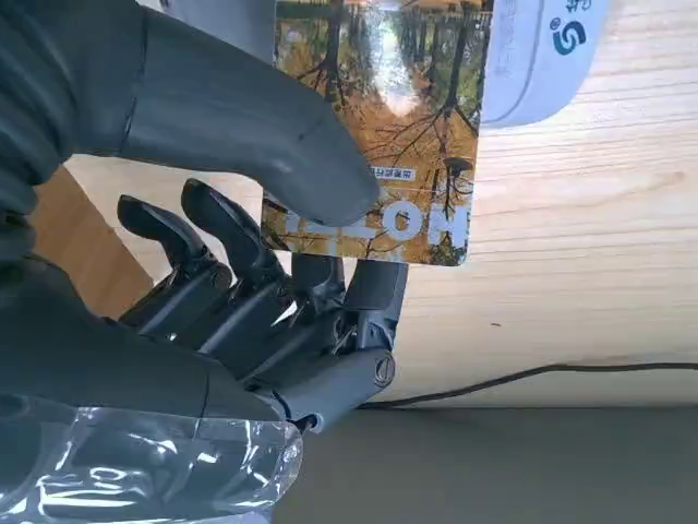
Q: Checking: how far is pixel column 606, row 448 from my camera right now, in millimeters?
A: 333 millimeters
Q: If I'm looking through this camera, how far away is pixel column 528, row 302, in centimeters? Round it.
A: 28 centimeters
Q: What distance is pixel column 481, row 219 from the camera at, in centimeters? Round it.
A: 23 centimeters
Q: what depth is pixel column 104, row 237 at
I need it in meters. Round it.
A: 0.25 meters
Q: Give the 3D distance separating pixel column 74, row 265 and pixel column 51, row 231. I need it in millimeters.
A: 20 millimeters
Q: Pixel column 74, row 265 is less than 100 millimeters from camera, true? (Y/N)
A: N
